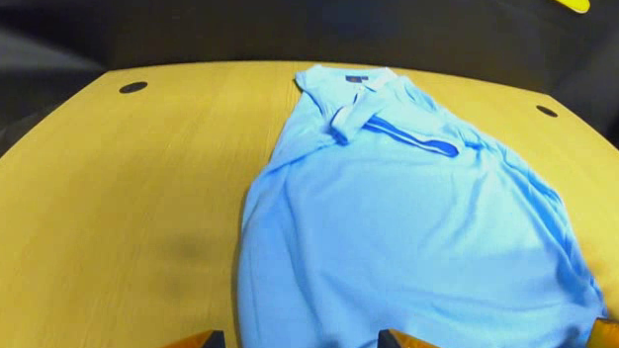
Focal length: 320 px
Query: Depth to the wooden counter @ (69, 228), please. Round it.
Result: 22 cm
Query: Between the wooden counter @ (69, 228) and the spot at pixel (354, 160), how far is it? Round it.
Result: 28 cm
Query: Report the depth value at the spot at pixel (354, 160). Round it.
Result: 31 cm
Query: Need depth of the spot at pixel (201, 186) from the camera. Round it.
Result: 28 cm
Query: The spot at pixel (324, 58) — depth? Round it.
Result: 59 cm
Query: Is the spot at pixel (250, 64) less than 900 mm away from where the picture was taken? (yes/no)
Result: yes
